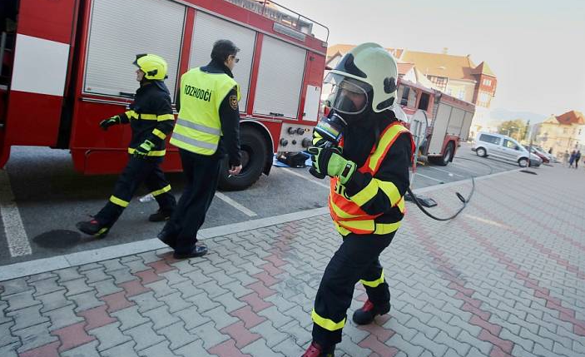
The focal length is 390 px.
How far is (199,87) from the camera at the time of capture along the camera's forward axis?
3.50m

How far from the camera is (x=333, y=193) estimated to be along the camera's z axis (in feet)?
8.20

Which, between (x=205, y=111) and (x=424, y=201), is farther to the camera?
(x=424, y=201)

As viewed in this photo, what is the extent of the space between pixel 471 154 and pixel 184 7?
83.5 ft

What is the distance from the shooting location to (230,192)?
6.42 metres

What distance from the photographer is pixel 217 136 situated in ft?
11.7

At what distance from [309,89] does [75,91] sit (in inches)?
164

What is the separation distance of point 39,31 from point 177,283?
9.90 ft

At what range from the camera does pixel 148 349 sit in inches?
96.4

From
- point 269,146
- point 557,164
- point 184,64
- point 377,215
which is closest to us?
point 377,215

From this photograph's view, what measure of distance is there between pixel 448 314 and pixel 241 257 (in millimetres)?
2052

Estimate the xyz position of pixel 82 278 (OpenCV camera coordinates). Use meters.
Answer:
(-1.69, 0.81, 3.16)

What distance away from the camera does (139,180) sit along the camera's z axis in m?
3.99

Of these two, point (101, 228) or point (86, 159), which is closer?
point (101, 228)

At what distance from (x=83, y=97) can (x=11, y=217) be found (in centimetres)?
150

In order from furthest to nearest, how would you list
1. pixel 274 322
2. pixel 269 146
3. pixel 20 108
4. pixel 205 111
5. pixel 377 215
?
pixel 269 146, pixel 20 108, pixel 205 111, pixel 274 322, pixel 377 215

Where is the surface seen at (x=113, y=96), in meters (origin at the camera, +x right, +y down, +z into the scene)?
(-2.17, -0.99, 4.79)

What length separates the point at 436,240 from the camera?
5758mm

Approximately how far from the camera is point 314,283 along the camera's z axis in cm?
369

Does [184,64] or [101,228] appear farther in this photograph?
[184,64]

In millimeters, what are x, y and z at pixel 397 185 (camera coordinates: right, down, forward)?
(596, 38, 2182)

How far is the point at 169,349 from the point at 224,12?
477cm

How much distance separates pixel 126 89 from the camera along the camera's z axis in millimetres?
4915
